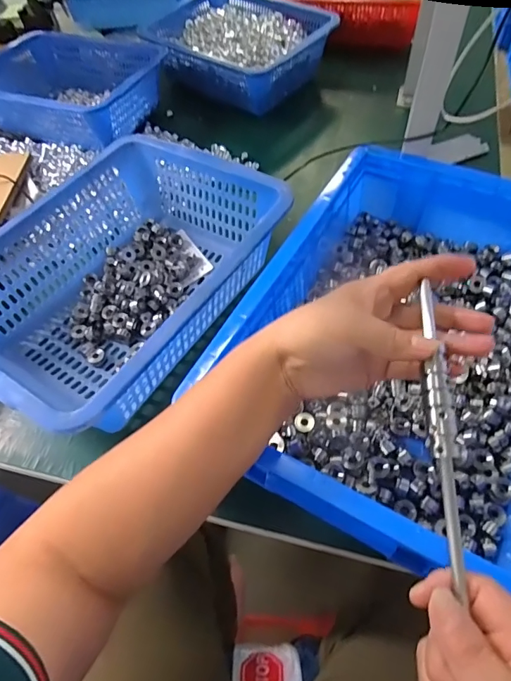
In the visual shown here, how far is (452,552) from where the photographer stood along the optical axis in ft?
0.868

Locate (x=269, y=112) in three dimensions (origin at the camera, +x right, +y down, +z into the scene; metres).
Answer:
(0.026, -0.418, 0.814)

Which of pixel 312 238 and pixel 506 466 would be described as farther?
pixel 312 238

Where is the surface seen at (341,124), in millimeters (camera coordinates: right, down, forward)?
(150, -378, 779)

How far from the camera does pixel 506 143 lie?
2.013 metres

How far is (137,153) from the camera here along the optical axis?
0.600 m

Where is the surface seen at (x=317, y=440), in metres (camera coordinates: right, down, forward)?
(0.060, 0.097, 0.429)

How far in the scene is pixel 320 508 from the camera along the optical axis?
1.160ft

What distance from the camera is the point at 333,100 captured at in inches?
32.28

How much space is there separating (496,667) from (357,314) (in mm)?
206

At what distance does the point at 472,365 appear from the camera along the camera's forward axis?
45.6 centimetres

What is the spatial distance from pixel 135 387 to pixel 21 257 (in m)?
0.235

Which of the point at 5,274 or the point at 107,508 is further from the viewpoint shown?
the point at 5,274

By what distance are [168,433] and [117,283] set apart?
0.318 m

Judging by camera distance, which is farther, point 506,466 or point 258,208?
point 258,208

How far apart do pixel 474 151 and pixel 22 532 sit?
0.760 m

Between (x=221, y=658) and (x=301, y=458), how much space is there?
1.032 ft

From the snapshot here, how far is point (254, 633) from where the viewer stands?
2.741 ft

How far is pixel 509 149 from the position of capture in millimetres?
2035

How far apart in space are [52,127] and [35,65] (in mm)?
158

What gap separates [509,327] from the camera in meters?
0.480

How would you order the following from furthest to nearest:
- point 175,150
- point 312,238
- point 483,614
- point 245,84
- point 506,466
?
point 245,84 > point 175,150 > point 312,238 > point 506,466 > point 483,614

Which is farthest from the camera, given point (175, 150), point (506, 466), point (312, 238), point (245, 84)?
point (245, 84)
